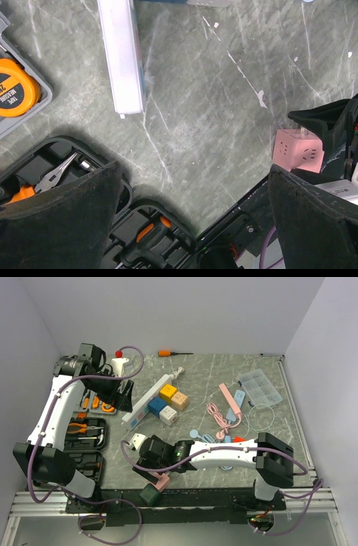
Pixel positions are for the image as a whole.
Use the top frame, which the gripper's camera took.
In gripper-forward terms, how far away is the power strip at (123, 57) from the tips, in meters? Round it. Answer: Approx. 0.14m.
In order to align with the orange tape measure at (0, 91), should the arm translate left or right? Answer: It's left for the orange tape measure at (0, 91).
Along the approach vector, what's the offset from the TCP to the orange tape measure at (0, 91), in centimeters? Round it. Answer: Still 13cm.
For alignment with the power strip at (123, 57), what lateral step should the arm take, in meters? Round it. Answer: Just about 0.08m left.
